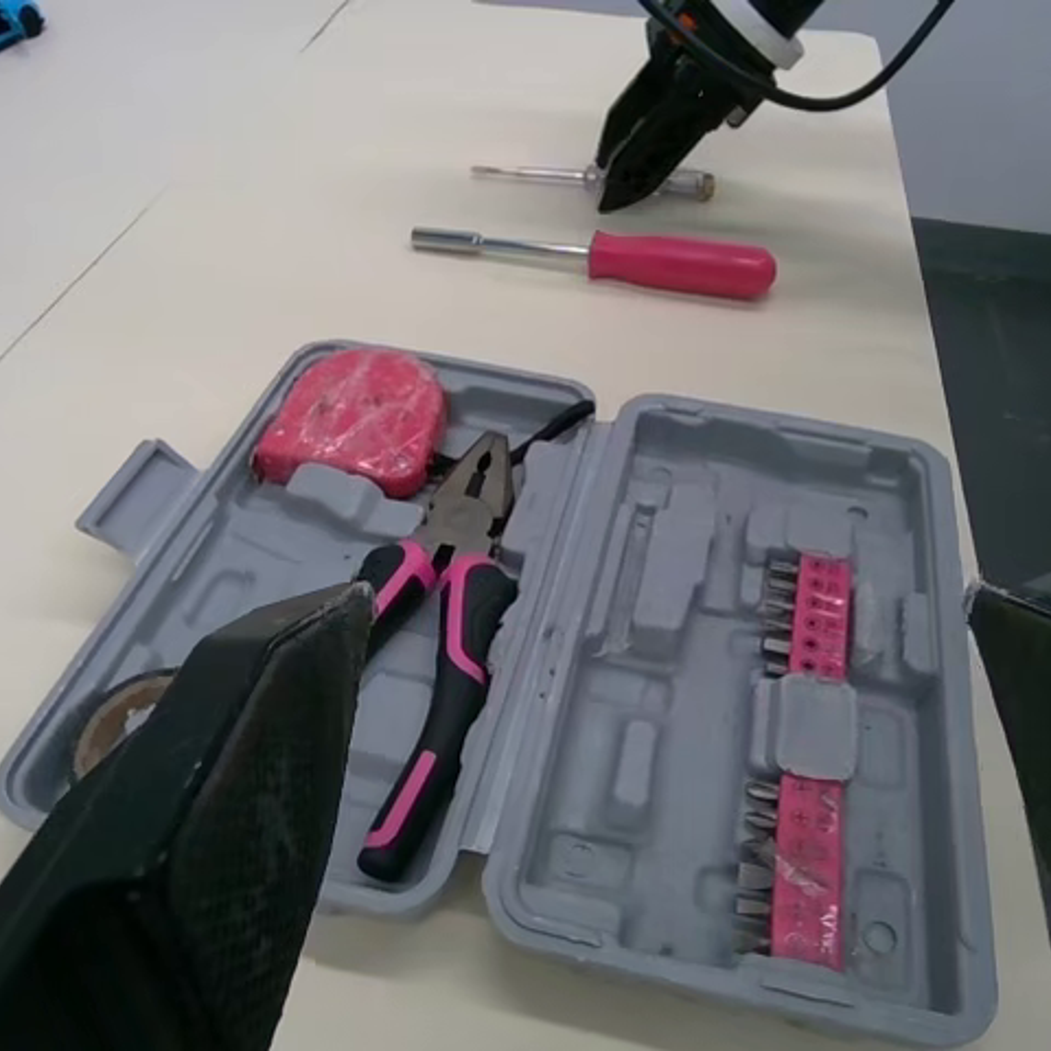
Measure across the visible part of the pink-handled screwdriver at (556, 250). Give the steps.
Actual size ≈ 17.5 cm
Edge pixels: (412, 235), (775, 275)
Apparent size = √((775 − 412)² + (275 − 235)²) = 365 px
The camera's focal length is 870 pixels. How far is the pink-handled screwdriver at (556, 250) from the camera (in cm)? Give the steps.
Distance from the camera = focal length × actual size / apparent size = 870 × 17.5 / 365 = 41.7 cm
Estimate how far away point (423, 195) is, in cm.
45.6
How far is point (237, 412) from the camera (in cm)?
33.8
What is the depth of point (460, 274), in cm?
40.7
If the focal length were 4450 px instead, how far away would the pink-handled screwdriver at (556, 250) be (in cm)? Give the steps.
Distance from the camera = focal length × actual size / apparent size = 4450 × 17.5 / 365 = 213.4 cm
